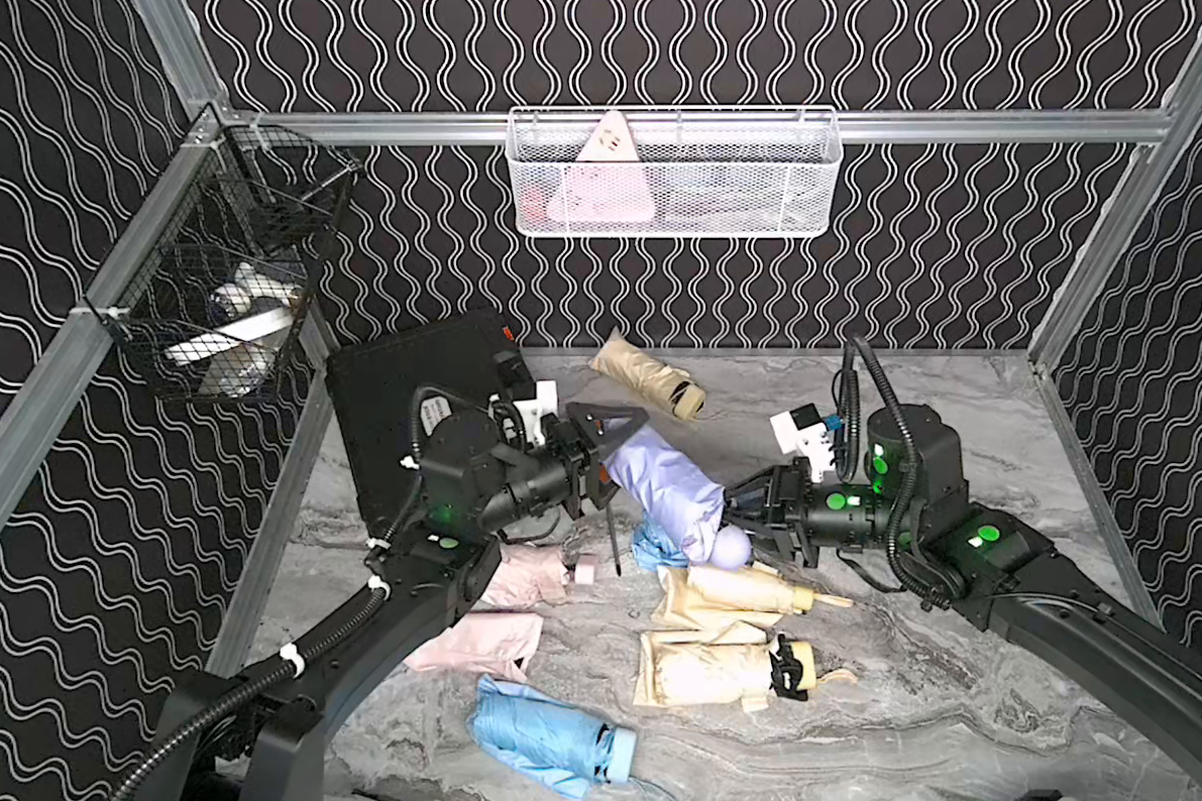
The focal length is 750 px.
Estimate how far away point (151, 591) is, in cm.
83.3
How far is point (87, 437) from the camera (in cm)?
74.2
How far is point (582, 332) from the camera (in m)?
1.25
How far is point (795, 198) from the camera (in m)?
0.97
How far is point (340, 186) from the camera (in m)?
0.94
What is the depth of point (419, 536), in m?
0.65
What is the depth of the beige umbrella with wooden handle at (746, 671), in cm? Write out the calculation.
Actual span ≈ 9.3 cm
Endpoints: (746, 630), (746, 712)
Apparent span = 712 − 630 = 82 px
Distance = focal length × actual span / apparent span = 750 × 9.3 / 82 = 85.1 cm
